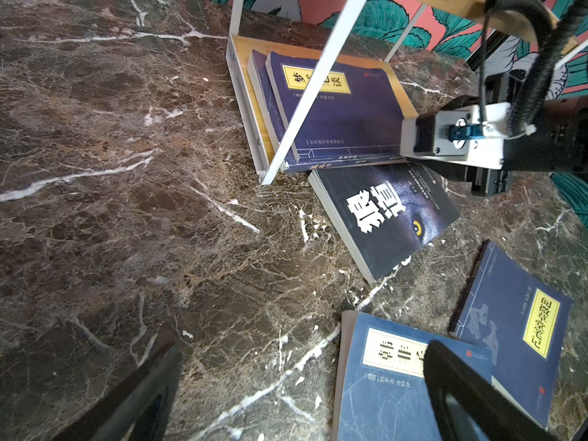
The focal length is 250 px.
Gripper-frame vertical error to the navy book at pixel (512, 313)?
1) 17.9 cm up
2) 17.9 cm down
2) 17.9 cm down
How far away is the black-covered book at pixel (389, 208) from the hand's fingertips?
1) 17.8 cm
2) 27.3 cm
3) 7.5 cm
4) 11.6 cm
2) 27.3 cm
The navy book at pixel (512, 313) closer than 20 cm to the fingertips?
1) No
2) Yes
1) No
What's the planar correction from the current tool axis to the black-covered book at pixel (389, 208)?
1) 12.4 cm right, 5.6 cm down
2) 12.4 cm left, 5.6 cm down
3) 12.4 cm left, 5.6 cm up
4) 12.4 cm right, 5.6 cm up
1) 12.4 cm right, 5.6 cm down
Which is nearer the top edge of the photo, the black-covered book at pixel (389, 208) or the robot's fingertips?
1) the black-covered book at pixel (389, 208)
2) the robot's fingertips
1) the black-covered book at pixel (389, 208)
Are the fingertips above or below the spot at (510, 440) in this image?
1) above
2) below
1) above
